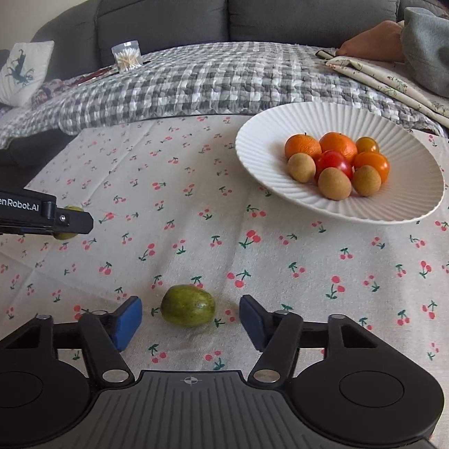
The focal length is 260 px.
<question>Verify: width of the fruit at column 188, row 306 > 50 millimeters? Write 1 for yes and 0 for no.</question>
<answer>0</answer>
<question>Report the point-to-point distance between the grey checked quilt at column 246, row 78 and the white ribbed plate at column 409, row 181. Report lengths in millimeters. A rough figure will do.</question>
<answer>285</answer>
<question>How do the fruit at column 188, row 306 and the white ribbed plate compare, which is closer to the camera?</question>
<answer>fruit</answer>
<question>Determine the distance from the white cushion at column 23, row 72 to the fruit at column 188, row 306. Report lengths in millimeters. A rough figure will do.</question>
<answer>1408</answer>
